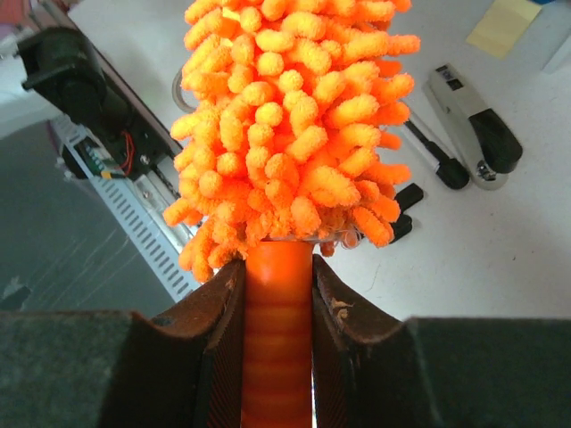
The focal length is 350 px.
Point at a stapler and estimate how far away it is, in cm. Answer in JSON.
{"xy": [488, 147], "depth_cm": 35.5}
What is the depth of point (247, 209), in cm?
11.7
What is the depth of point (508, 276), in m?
0.368
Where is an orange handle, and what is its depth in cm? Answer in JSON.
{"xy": [277, 374], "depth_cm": 11.0}
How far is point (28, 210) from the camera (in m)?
0.512
